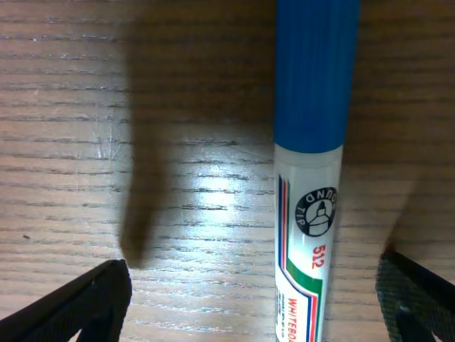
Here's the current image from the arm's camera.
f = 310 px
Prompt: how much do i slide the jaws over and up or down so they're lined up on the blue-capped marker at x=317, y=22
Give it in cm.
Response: right: 1.1, up: 7.2

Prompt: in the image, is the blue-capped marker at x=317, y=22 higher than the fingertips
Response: yes

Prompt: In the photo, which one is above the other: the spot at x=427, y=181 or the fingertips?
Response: the spot at x=427, y=181

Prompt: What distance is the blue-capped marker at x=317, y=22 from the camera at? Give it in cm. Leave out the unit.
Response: 5.1

